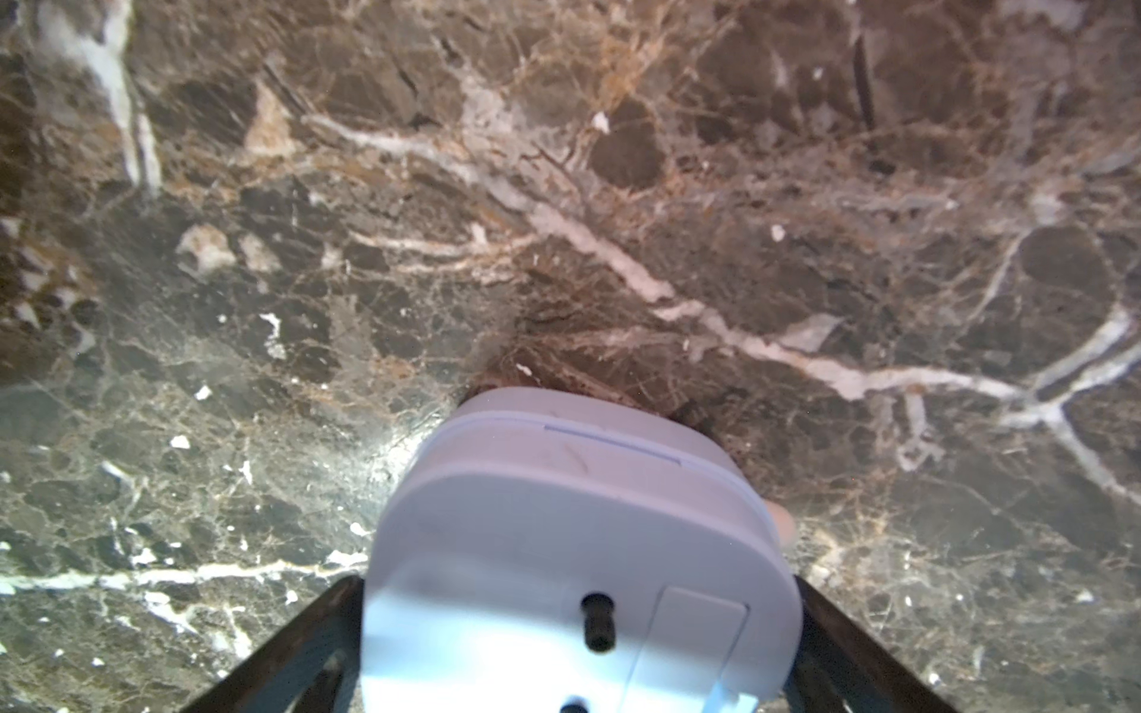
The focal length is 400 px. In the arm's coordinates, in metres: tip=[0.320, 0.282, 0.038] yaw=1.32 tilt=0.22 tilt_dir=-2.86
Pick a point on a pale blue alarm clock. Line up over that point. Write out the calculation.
Pale blue alarm clock: pixel (574, 542)
Spot straight below the gripper: (568, 594)
Gap right in the picture: about 0.003 m
Gap up in the picture: about 0.025 m
Picture right, in the arm's axes = (cos(yaw), sin(yaw)) = (cos(1.32), sin(1.32)) = (0.248, 0.969)
Picture up, in the arm's axes = (-sin(yaw), cos(yaw)) = (-0.969, 0.248)
Move = gap right * picture right + gap up * picture up = 0.003 * (0.248, 0.969) + 0.025 * (-0.969, 0.248) = (-0.023, 0.009) m
Goal = tip + move = (0.320, 0.282) + (-0.023, 0.009) = (0.297, 0.291) m
Length of the move = sqrt((-0.023)^2 + 0.009^2) = 0.025 m
Lined up before the move (within 0.02 m)? 0.025 >= 0.02, so no
